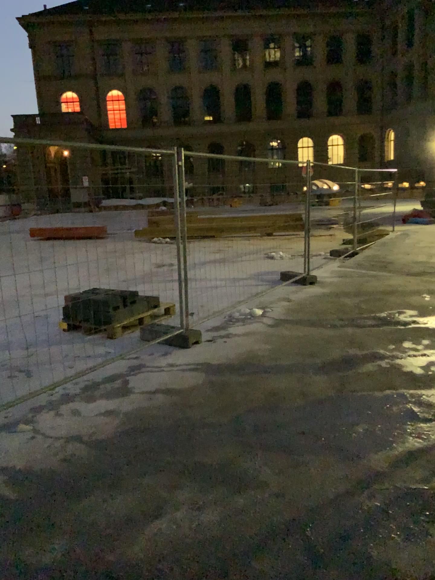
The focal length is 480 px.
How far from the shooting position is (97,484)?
261cm

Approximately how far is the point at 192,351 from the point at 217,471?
2014 millimetres

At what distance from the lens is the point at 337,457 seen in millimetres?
2803

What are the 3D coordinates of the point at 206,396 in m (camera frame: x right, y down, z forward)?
(-0.08, 0.87, 3.70)

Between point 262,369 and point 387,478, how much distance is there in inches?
68.0

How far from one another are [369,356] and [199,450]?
7.09 feet

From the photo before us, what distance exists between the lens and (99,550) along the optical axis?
213 centimetres

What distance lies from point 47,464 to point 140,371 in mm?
1468

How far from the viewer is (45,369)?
167 inches

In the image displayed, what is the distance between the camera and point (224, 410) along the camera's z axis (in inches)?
137

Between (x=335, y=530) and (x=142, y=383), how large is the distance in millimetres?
2136

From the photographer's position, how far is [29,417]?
340 cm

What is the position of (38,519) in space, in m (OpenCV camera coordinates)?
(-0.87, 1.15, 2.35)

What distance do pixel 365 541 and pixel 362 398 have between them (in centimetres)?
151

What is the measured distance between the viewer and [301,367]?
4.22 m

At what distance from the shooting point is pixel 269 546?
2.14 meters

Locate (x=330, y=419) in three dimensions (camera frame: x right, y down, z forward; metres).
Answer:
(0.78, 0.92, 3.27)

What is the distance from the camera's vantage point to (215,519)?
232 cm
